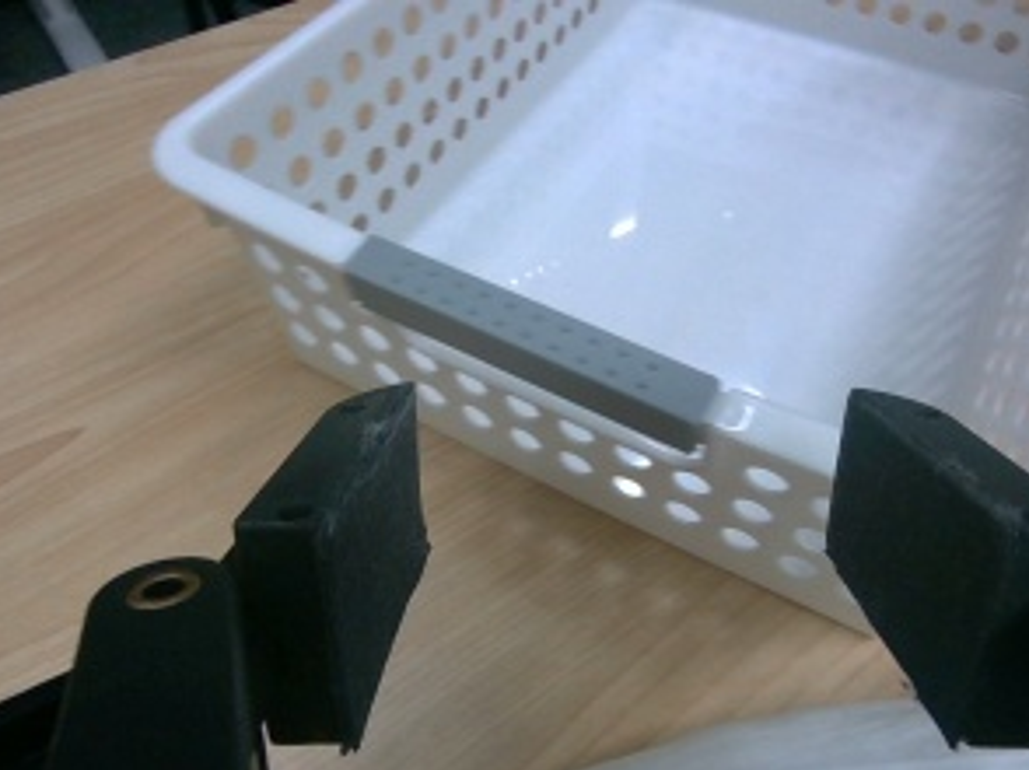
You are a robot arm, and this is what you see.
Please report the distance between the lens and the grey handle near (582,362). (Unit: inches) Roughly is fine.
6 in
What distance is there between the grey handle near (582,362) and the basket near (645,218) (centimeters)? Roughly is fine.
15 cm
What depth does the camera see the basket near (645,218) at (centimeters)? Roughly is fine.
28 cm
